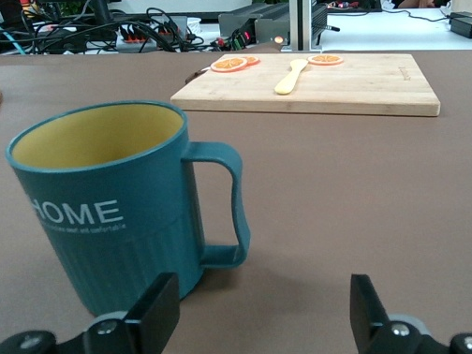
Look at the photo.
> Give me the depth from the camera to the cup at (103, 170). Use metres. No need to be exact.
Depth: 0.15 m.
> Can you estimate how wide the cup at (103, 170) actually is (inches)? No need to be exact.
Close to 4 in.
